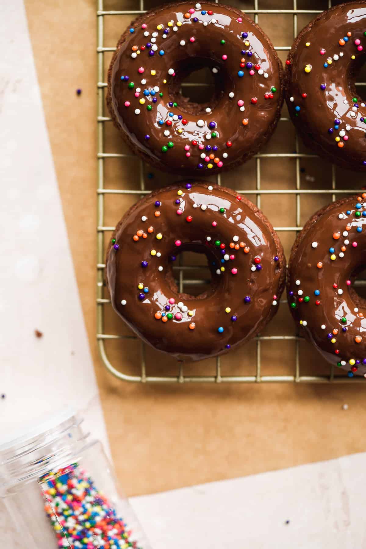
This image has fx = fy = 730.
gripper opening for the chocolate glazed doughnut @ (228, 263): 3 inches
